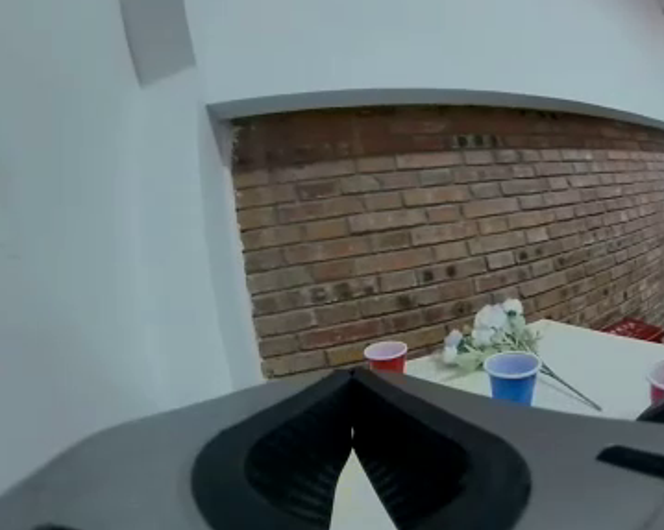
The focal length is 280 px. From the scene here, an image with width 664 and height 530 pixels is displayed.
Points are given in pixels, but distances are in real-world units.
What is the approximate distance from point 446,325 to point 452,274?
0.158 meters

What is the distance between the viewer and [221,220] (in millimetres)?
650

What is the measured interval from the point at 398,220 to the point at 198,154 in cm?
54.8

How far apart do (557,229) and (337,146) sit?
0.852m

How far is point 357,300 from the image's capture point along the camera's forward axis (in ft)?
2.531

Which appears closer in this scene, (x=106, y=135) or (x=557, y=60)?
(x=106, y=135)

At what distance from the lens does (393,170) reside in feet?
2.564

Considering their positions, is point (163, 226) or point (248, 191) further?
point (248, 191)

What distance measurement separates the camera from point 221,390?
540 millimetres

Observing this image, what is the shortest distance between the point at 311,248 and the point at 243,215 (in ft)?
0.687

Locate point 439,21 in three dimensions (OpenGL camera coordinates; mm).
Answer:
(322, 741, -627)

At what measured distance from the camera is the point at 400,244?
78.3cm

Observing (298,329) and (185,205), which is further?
(298,329)

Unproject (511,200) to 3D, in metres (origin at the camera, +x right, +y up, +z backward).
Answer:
(0.609, 0.211, -0.823)

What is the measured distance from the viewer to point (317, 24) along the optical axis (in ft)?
1.941

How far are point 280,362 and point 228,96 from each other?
70.1cm

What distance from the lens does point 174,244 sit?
1.735 feet

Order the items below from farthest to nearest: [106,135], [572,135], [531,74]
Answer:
[572,135] > [531,74] > [106,135]

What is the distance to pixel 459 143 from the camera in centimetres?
80.4

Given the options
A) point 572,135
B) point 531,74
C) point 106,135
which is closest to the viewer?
point 106,135

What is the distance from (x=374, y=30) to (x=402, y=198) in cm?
49.4

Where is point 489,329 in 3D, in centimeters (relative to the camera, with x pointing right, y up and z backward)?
(28.5, -12.4, -46.5)

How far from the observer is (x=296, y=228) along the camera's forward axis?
0.755m
